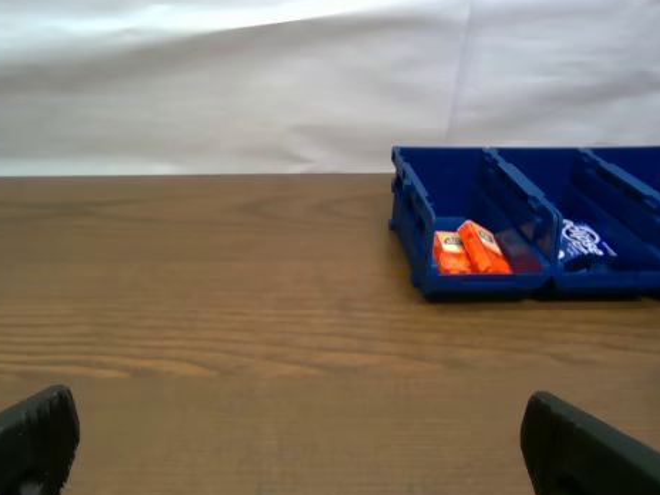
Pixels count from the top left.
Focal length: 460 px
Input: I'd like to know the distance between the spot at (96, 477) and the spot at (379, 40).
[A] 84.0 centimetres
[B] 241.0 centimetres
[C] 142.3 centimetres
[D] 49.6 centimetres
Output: D
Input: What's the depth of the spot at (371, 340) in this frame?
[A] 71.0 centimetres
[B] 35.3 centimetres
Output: B
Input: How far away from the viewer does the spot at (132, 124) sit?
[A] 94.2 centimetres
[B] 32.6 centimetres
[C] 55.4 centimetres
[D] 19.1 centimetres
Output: C
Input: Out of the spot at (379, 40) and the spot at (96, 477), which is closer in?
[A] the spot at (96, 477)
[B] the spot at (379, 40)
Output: A
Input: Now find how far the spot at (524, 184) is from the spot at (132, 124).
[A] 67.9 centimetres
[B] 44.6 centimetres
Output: B
